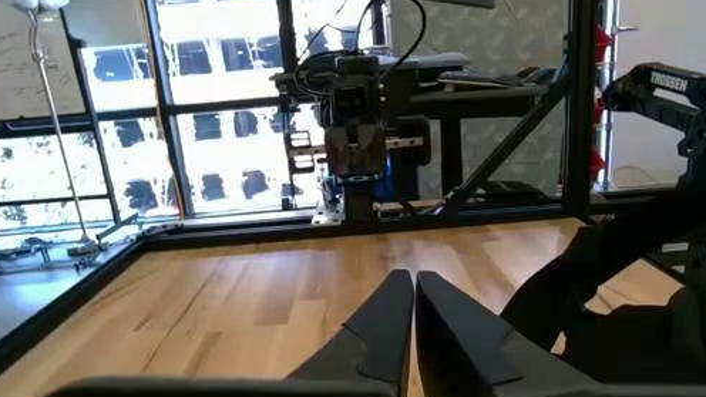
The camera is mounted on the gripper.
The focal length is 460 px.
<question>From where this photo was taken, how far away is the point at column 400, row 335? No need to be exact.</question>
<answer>3 inches.</answer>
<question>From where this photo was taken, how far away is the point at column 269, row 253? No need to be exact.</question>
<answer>24 inches.</answer>
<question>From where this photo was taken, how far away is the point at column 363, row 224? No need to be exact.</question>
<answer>26 inches.</answer>
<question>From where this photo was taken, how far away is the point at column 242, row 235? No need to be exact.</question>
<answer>26 inches.</answer>
